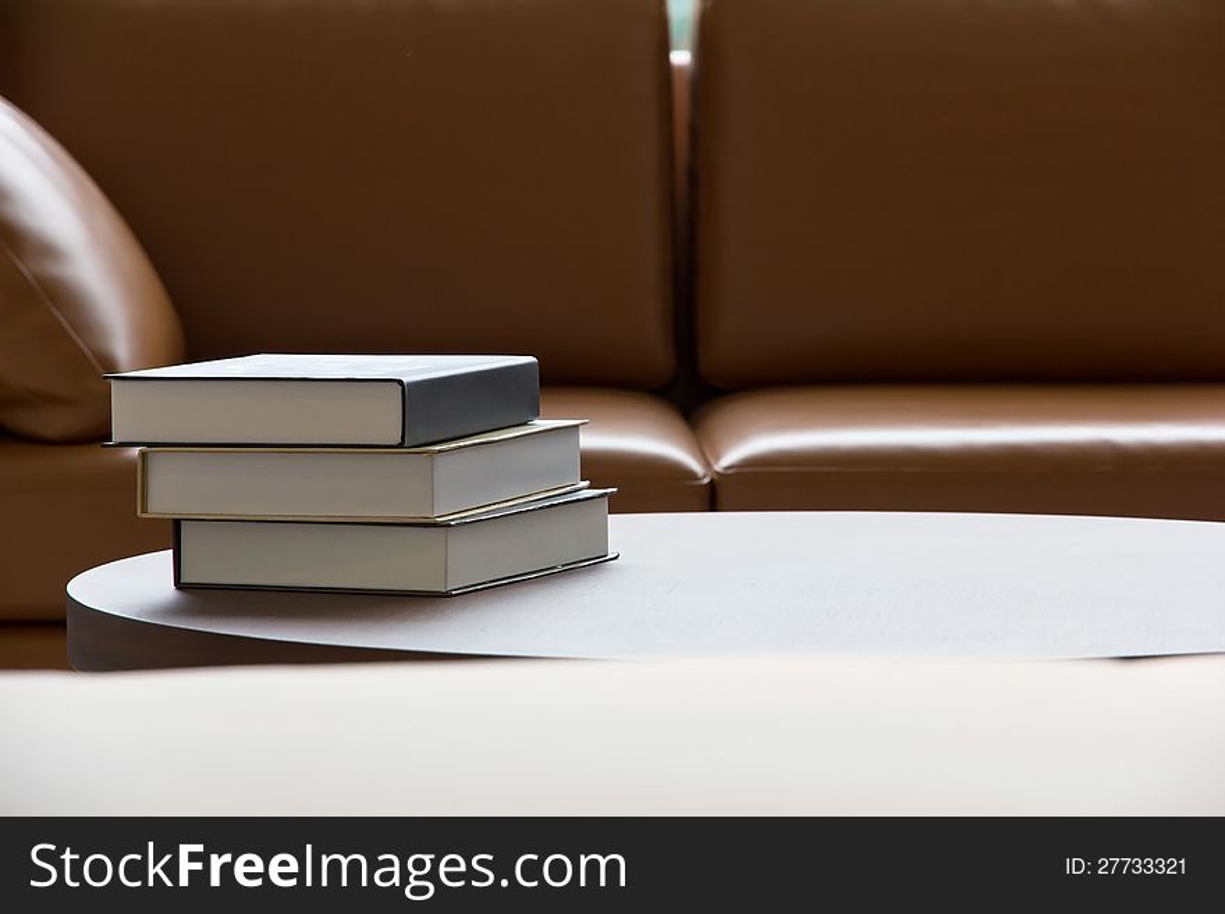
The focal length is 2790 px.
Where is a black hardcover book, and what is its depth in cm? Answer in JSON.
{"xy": [325, 399], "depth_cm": 149.2}
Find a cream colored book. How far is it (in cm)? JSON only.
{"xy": [362, 479], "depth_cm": 150.1}
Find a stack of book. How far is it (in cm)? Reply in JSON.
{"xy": [359, 472], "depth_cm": 150.0}
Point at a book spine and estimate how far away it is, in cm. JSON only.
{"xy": [471, 402], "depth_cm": 153.5}
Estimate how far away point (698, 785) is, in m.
0.87
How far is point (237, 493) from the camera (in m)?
1.52
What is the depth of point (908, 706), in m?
0.92
